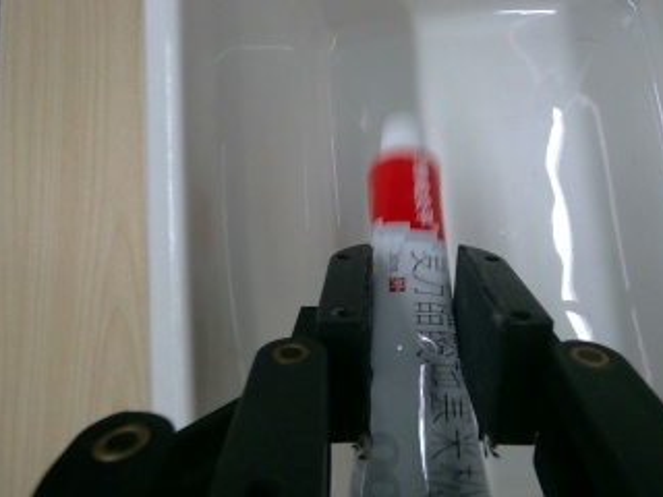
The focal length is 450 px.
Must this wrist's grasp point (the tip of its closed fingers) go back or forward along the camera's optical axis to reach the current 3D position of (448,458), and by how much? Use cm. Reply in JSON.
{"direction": "back", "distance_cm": 3.4}

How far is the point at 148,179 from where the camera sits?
23.1 cm

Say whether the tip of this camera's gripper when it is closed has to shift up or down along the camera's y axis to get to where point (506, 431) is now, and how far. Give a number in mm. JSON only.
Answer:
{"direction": "down", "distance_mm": 24}

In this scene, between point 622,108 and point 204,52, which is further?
point 204,52

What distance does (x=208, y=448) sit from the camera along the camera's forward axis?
63 millimetres

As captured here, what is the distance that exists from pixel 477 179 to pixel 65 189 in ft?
0.669

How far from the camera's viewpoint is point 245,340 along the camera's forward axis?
0.212 meters

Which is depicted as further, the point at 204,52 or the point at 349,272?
the point at 204,52

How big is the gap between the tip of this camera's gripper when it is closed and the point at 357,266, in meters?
0.023

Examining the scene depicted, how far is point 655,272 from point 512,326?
163mm

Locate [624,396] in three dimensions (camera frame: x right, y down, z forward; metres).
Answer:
(0.038, 0.019, 0.055)

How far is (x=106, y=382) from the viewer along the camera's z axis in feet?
0.720

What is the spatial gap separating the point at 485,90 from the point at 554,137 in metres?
0.039

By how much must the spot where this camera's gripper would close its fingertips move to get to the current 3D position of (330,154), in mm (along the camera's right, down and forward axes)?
(-18, -52, 105)

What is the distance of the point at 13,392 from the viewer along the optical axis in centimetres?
22.6

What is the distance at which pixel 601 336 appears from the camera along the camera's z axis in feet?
0.609

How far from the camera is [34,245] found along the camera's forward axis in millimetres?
235

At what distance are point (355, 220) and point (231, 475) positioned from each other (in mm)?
168

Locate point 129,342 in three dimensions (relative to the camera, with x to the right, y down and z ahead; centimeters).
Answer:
(-9.5, 4.5, 22.0)

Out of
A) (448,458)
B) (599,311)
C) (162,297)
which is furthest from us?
(162,297)

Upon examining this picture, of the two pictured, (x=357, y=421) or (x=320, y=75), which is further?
(x=320, y=75)

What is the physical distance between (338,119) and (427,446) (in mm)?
172

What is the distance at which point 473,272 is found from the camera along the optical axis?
3.41 inches

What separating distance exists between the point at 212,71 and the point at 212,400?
6.36 inches

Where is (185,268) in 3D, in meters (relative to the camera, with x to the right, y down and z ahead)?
(-0.069, 0.009, 0.221)

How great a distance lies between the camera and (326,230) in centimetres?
21.3

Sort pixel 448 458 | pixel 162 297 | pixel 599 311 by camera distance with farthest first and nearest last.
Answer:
1. pixel 162 297
2. pixel 599 311
3. pixel 448 458
